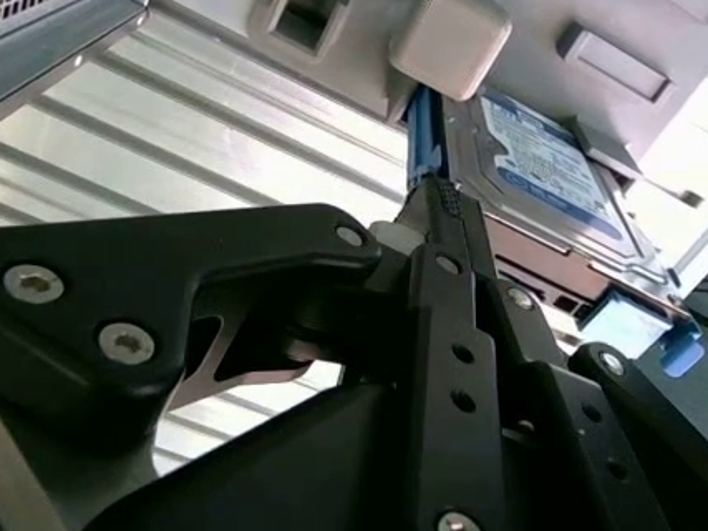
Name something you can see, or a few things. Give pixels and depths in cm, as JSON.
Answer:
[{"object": "disk", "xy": [552, 165], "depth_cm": 27.7}, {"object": "post", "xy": [451, 32], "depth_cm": 18.9}]

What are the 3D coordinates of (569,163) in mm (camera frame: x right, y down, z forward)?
(98, -46, 292)

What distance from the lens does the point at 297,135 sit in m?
0.367

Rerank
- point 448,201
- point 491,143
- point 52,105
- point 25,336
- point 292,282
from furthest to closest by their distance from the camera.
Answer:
1. point 52,105
2. point 491,143
3. point 448,201
4. point 292,282
5. point 25,336

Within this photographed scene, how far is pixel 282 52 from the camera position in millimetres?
340

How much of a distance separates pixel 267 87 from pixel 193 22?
4.8 centimetres

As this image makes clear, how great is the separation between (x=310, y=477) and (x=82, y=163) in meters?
0.356

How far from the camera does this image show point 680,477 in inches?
3.75

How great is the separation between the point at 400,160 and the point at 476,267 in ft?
0.823

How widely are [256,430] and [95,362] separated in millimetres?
19

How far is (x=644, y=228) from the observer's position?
1.252 ft

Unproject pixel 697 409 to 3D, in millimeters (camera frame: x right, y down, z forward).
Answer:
(838, 351, 1547)

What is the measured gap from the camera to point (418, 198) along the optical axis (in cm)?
15.4

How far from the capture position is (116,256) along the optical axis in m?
0.086

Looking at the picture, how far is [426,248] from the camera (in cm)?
12.0

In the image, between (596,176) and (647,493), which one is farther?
(596,176)

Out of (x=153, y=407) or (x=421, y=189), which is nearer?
(x=153, y=407)

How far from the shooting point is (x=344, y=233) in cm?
11.5
